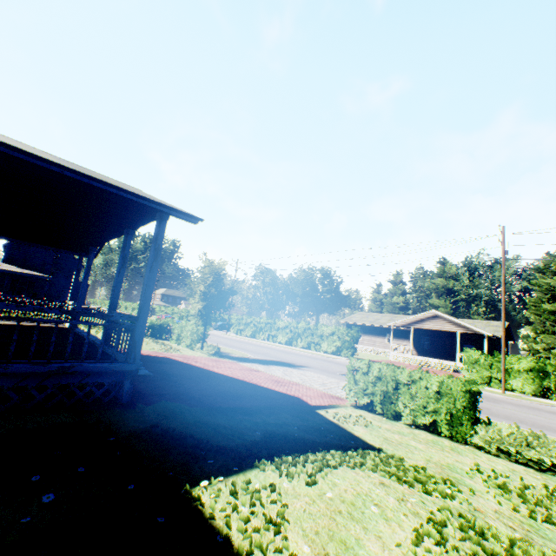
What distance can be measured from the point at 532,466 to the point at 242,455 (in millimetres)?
8054

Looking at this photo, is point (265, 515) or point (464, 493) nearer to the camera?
point (265, 515)

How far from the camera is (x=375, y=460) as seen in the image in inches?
201

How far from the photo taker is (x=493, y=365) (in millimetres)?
22172

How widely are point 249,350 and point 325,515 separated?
76.2 feet

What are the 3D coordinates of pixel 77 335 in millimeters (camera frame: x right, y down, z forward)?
(-7023, 2026, 9750)

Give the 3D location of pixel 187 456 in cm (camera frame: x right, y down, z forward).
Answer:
(-130, 256, 398)

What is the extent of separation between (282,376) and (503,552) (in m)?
12.5

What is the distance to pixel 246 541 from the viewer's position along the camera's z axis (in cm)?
260

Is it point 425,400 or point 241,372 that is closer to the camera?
point 425,400

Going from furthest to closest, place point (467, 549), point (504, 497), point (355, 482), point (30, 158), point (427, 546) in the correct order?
point (504, 497)
point (30, 158)
point (355, 482)
point (467, 549)
point (427, 546)

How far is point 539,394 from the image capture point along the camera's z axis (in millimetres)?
19234

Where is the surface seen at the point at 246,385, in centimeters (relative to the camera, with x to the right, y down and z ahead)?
(-120, 407, 1055)

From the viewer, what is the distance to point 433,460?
618 cm

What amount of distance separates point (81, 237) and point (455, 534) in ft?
41.0

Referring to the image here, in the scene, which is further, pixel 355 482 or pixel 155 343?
pixel 155 343

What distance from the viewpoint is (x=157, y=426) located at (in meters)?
4.82

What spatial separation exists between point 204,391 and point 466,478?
6.54m

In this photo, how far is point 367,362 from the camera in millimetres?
10656

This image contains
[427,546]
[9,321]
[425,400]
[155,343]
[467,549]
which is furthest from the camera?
[155,343]

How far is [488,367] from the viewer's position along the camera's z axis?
69.7 ft

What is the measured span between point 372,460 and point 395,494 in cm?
121

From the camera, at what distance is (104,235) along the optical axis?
9508 millimetres
